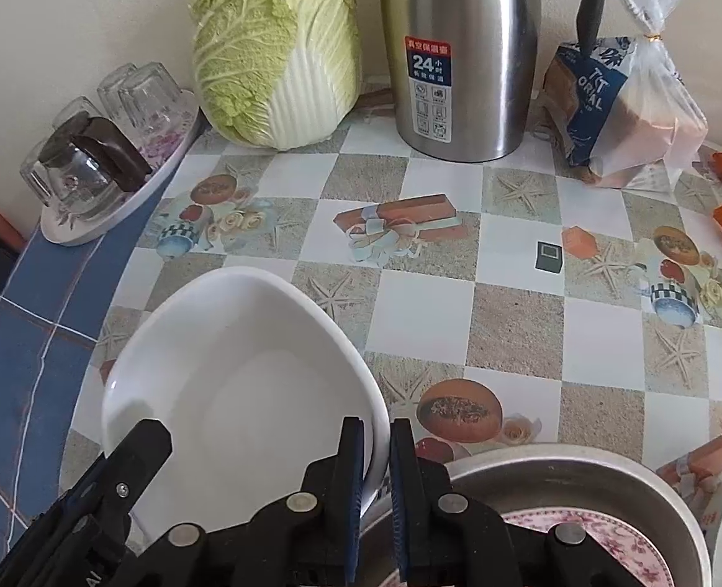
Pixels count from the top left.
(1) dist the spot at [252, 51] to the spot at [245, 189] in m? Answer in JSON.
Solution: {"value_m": 0.137}
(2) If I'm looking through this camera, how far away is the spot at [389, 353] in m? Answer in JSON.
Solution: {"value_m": 0.245}
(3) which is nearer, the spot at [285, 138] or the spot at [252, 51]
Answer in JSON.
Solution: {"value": "spot at [252, 51]"}
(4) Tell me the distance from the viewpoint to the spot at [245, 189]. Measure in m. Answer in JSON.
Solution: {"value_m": 0.337}
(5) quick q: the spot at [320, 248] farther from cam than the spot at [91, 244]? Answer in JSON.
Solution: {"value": false}
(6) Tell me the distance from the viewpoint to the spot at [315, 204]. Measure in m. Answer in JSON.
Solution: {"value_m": 0.313}
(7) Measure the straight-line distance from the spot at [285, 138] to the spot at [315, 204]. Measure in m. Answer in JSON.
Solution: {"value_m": 0.069}
